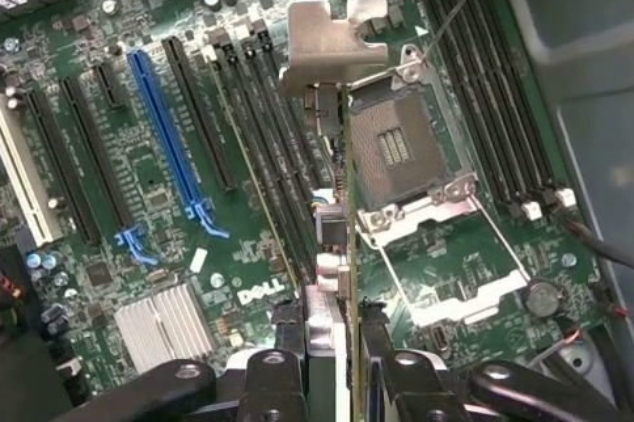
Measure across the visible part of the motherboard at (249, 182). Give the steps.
Actual size ≈ 30.4 cm
Edge pixels: (28, 268), (532, 74)
Apparent size = sqrt((532 - 28)^2 + (268 - 74)^2) = 540 px
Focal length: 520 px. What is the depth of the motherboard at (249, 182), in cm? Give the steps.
Distance = focal length * actual size / apparent size = 520 * 30.4 / 540 = 29.3 cm
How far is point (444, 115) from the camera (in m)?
0.293
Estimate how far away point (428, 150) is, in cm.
29.2
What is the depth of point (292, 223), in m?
0.288
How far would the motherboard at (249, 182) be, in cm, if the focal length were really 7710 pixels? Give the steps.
Distance = focal length * actual size / apparent size = 7710 * 30.4 / 540 = 434.0 cm
